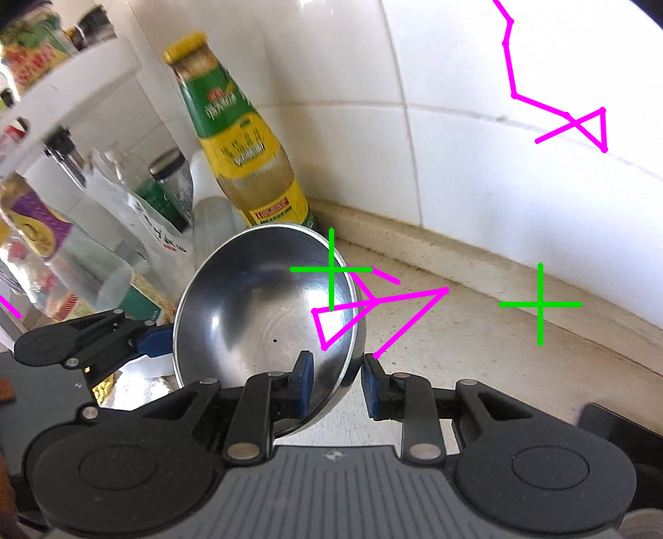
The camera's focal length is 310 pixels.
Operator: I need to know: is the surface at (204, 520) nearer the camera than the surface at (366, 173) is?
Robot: Yes.
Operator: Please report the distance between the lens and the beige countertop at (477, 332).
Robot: Looks like 25 centimetres.
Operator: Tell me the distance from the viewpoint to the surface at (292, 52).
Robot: 19 centimetres or so.
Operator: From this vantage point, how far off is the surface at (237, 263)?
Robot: The depth is 16 centimetres.
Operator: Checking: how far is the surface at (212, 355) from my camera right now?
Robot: About 16 centimetres.
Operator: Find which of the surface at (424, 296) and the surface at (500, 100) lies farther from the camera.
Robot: The surface at (424, 296) is more distant.
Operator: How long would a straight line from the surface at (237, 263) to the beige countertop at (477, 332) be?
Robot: Just about 20 centimetres.
